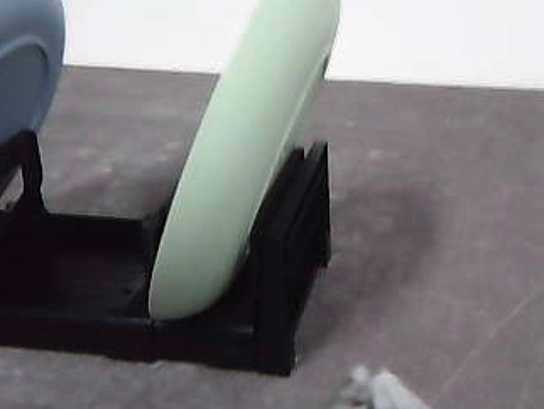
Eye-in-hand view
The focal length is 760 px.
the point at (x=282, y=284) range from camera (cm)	35.2
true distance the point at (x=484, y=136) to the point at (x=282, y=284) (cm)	35.4
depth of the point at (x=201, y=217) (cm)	30.4
